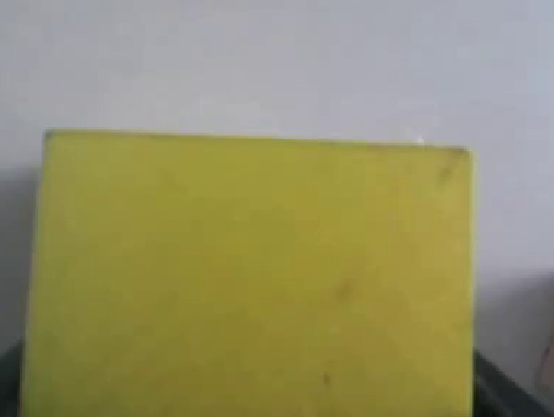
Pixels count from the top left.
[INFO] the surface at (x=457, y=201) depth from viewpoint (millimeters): 93
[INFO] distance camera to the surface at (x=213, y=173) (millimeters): 89
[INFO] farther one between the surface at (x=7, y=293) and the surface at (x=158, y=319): surface at (x=7, y=293)
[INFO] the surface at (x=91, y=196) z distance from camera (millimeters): 87
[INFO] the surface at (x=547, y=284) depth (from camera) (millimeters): 274
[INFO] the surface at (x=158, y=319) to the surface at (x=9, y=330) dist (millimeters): 160
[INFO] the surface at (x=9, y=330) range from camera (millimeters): 226
